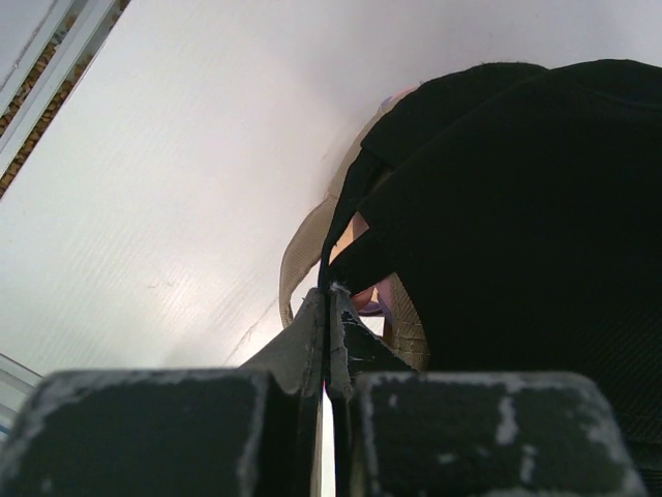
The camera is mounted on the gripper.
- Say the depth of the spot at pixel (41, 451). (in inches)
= 1.2
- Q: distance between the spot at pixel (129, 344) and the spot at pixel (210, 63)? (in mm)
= 243
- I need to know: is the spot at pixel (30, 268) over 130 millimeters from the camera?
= yes
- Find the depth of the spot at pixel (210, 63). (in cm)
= 30.6
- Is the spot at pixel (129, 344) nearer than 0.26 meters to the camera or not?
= no
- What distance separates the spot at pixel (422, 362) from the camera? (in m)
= 0.147
